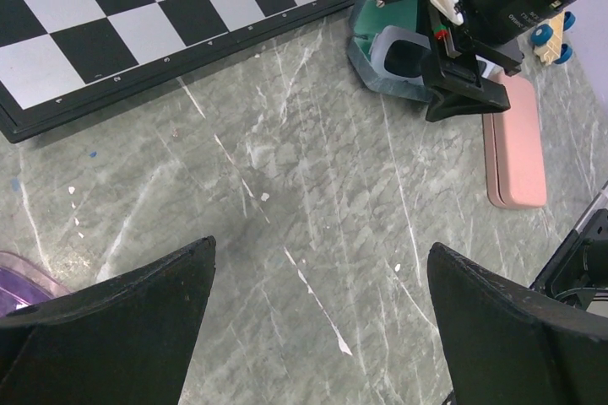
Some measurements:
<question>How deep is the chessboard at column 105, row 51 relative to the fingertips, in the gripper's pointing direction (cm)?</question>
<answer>Approx. 14.2 cm.</answer>
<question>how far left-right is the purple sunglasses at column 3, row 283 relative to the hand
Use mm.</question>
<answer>Probably 181 mm left.</answer>
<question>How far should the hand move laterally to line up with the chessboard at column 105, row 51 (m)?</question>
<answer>From here, 0.144 m left.</answer>
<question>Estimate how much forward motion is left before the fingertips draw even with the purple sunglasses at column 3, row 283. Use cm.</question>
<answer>Around 1.2 cm forward.</answer>
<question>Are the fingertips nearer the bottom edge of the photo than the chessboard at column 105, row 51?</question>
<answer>Yes.</answer>
